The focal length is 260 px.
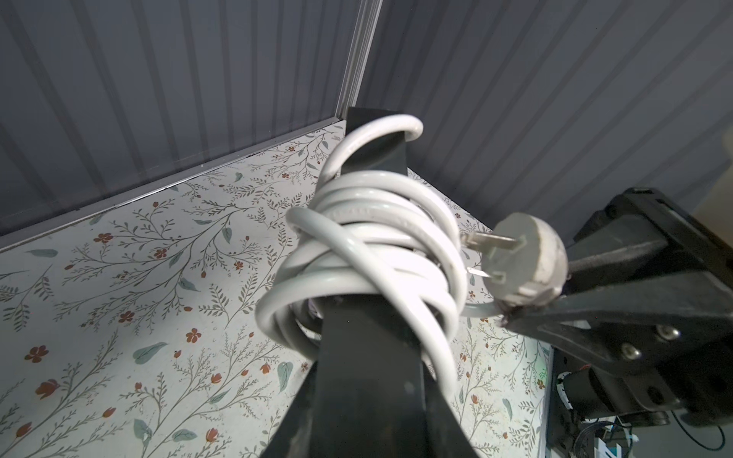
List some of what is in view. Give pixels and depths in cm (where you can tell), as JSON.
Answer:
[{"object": "strip", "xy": [368, 377], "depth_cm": 7.0}, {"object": "coil", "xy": [368, 245]}, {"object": "plug", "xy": [527, 269], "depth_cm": 10.2}]

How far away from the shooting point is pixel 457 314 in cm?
8.6

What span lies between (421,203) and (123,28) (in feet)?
1.494

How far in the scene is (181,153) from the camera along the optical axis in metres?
0.479

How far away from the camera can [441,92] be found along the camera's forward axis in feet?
2.055

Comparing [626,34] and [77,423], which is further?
[626,34]

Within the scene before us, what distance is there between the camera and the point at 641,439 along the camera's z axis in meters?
0.438

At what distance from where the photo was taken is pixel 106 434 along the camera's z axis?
25.6cm

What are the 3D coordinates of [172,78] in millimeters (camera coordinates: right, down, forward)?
(-298, -216, 393)

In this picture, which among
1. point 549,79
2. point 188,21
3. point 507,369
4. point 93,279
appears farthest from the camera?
point 549,79

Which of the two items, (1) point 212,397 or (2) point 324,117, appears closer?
(1) point 212,397

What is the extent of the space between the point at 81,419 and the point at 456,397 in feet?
1.465

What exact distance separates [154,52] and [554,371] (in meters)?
0.797

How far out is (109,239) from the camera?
1.199 feet

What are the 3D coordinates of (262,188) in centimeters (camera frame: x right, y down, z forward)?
(-20.5, -7.5, 51.1)

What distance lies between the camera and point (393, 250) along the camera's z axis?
79 mm

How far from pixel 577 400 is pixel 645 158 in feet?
1.398

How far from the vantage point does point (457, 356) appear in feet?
1.405
